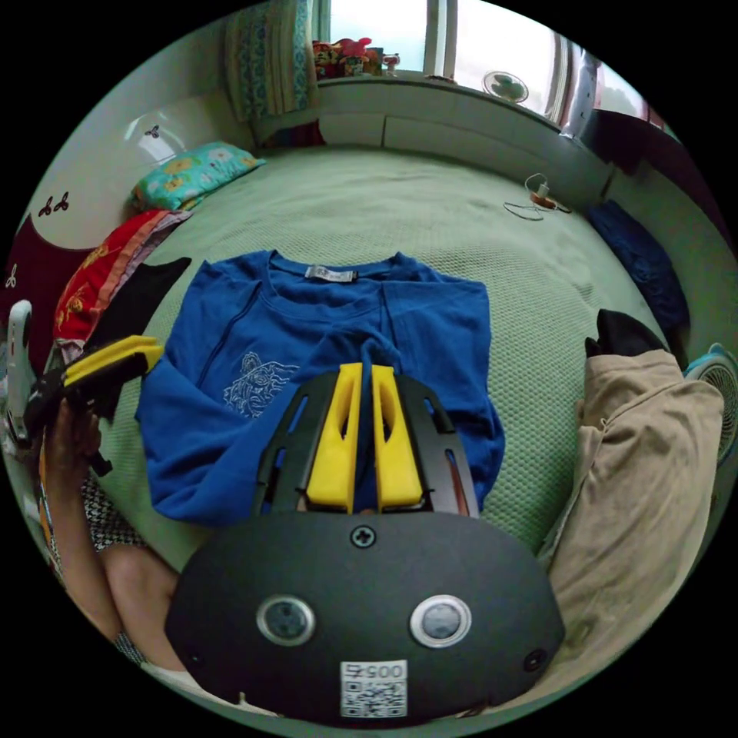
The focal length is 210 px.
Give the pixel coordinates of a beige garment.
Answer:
[645, 463]

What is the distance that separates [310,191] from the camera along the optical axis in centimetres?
48.7

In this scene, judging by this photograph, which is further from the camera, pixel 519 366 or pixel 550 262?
pixel 550 262

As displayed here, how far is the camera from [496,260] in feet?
1.152

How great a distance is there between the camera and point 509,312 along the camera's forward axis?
290 millimetres

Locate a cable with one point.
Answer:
(527,214)

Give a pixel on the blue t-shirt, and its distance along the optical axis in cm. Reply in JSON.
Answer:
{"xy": [307, 345], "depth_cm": 25.9}

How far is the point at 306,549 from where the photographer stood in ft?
0.137

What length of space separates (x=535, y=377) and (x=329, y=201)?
0.601 metres

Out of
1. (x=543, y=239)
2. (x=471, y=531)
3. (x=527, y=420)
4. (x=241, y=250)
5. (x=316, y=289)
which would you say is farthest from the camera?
(x=543, y=239)

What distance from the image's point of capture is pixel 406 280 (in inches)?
11.77

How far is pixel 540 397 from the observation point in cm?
23.0

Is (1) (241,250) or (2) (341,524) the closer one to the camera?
(2) (341,524)

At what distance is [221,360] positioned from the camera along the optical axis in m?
0.249

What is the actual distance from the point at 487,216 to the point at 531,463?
2.062 ft

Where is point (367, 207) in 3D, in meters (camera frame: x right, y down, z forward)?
(-0.013, -0.399, 0.429)

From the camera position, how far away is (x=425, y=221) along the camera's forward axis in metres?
0.406

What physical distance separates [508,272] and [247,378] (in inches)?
18.55

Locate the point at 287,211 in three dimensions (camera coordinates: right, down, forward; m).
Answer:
(-0.213, -0.408, 0.426)

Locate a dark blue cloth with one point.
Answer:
(642, 263)

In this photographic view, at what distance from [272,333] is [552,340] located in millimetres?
421
